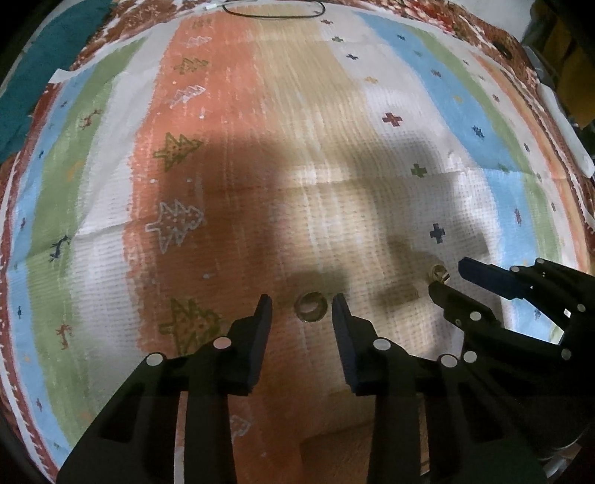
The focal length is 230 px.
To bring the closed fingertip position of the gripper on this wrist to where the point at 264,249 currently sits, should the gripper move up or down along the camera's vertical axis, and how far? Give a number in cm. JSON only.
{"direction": "up", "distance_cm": 3.2}

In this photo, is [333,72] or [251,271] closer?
[251,271]

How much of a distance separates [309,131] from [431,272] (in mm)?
143

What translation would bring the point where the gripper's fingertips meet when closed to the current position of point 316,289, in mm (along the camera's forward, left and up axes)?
(8, -9, 8)

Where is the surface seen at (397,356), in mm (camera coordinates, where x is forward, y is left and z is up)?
(70, -35, -40)

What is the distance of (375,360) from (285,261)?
8.4 cm

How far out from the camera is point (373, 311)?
0.140 meters

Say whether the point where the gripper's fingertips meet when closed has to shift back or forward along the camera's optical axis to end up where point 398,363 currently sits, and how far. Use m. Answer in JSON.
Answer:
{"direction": "back", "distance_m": 0.064}

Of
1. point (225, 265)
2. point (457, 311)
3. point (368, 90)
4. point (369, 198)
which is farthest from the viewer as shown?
point (368, 90)

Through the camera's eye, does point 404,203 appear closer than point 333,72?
Yes

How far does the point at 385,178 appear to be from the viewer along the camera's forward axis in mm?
162

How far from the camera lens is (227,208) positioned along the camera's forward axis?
143 mm

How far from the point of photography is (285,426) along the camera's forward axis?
11.3 cm

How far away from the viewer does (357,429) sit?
118 mm

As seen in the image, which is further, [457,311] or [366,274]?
[366,274]

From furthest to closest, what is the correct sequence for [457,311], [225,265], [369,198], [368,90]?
[368,90] → [369,198] → [225,265] → [457,311]

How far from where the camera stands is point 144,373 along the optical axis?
0.181 feet

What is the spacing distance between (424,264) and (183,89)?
26.6cm

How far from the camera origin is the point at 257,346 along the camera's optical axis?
0.269 ft

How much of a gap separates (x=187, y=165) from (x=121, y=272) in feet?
0.300

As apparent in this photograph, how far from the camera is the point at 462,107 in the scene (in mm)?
205

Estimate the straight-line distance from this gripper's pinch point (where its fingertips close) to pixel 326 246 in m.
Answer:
0.041

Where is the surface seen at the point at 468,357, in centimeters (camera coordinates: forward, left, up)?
(6.8, -7.0, -4.7)

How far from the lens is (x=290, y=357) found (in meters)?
0.126

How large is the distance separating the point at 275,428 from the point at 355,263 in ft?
0.399

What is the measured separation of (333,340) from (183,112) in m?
0.217

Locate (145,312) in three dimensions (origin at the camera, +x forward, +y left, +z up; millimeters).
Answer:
(119, 101, -43)
